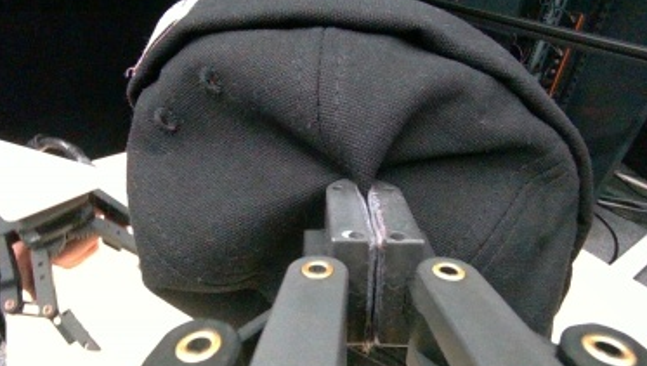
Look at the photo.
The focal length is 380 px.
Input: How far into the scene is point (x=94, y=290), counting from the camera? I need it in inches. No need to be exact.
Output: 16 in from the camera.
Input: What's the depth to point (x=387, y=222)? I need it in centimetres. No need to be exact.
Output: Estimated at 8 cm.
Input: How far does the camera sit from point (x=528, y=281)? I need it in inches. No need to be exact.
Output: Estimated at 5 in.
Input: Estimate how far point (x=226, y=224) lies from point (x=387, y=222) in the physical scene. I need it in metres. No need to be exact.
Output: Somewhere around 0.05 m.
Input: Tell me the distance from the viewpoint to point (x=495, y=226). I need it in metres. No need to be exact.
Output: The depth is 0.11 m.
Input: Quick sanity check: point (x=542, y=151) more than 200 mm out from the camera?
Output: No
